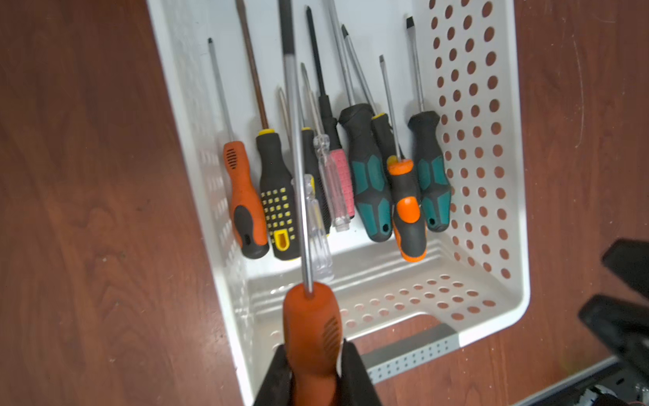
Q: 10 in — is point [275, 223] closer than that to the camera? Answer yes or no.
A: Yes
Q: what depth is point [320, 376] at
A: Roughly 70 mm
